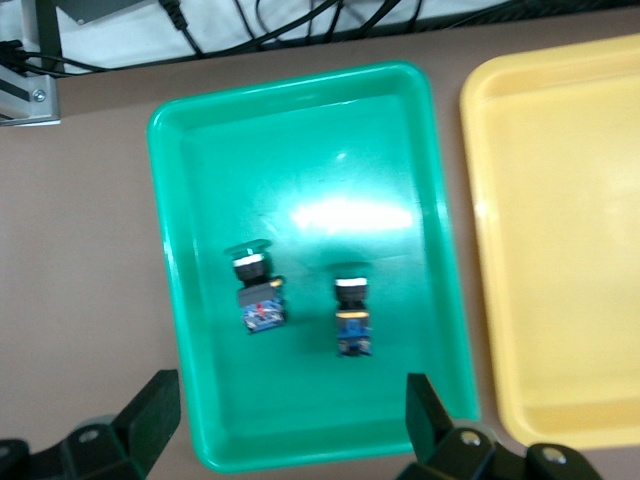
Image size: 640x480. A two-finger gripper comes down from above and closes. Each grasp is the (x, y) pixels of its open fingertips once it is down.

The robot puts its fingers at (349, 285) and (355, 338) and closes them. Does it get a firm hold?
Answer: No

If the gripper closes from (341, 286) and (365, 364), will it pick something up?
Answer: No

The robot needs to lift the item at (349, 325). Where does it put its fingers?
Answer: [[325, 313], [379, 310]]

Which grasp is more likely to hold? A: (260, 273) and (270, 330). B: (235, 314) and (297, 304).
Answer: B

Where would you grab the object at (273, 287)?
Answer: [[232, 294], [295, 285]]

